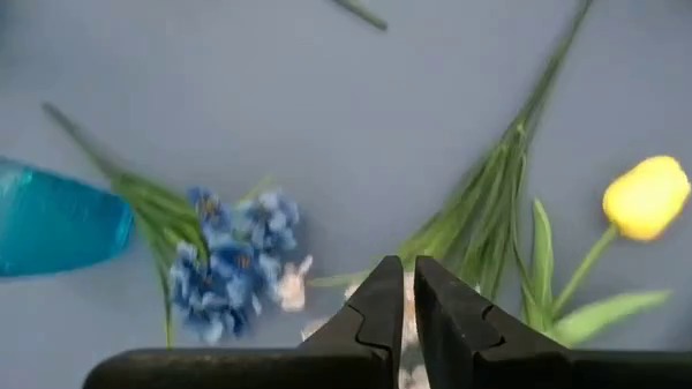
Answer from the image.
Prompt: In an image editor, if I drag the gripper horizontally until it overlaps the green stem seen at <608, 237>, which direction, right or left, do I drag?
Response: right

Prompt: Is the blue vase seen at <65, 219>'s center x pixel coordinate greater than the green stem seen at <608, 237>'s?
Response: no

